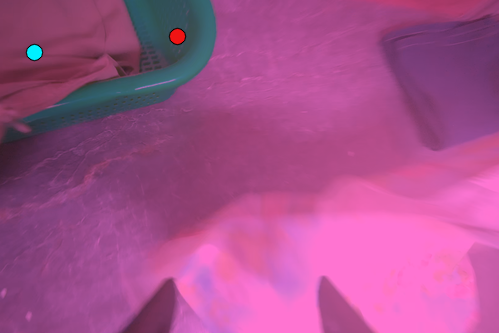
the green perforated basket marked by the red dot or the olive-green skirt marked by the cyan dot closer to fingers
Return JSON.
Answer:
{"result": "green perforated basket"}
